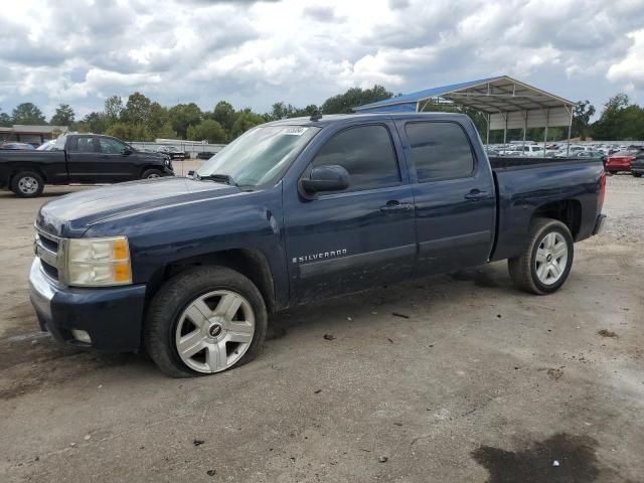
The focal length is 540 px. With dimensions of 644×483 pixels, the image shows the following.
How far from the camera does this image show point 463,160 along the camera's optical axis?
493 cm

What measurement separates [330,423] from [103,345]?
1.51 meters

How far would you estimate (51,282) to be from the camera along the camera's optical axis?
3.55 meters

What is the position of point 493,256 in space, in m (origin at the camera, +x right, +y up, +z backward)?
(1.63, -0.14, -5.15)

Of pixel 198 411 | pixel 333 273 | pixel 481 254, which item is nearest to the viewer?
pixel 198 411

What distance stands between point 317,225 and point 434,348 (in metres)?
1.33

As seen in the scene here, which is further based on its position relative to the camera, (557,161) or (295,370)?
(557,161)

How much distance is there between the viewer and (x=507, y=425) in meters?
3.13

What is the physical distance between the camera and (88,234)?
3291 mm

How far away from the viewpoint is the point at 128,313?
338 centimetres

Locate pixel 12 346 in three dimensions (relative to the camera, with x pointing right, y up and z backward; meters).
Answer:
(-2.46, -0.84, -4.32)

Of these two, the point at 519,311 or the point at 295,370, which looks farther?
the point at 519,311

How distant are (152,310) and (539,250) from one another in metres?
3.84

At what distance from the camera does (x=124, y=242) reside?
3311 mm

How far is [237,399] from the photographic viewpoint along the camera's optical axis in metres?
3.41

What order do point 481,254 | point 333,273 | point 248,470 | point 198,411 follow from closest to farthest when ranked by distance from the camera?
1. point 248,470
2. point 198,411
3. point 333,273
4. point 481,254

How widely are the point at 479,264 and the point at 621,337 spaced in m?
1.30

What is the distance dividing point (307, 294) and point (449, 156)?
72.9 inches

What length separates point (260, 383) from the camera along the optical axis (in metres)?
3.63

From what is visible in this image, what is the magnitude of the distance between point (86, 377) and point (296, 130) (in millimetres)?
2427

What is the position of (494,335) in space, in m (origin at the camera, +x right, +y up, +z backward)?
(1.43, -0.78, -4.50)

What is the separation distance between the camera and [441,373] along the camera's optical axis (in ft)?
12.4

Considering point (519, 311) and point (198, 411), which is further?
point (519, 311)
